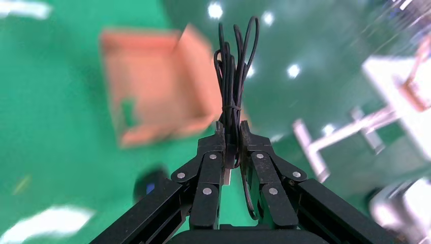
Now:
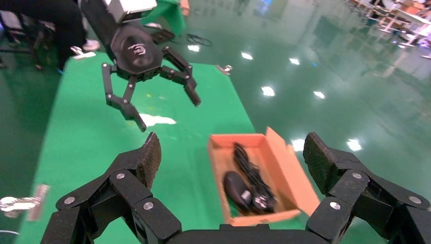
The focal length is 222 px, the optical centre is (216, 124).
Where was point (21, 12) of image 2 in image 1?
out of view
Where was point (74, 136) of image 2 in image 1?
out of view
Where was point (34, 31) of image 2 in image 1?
out of view
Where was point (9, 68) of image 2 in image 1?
out of view
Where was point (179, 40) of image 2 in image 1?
out of view
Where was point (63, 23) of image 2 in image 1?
out of view
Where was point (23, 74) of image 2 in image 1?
out of view
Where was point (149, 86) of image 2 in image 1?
out of view
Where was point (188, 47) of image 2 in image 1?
out of view
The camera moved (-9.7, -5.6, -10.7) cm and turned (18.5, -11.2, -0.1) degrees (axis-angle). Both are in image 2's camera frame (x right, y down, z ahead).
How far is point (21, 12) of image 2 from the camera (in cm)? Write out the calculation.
In image 1: out of view, so can't triangulate
Depth by eye ≈ 131.6 cm
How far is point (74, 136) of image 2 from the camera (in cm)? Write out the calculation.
In image 1: out of view, so can't triangulate
Depth by eye ≈ 56.1 cm
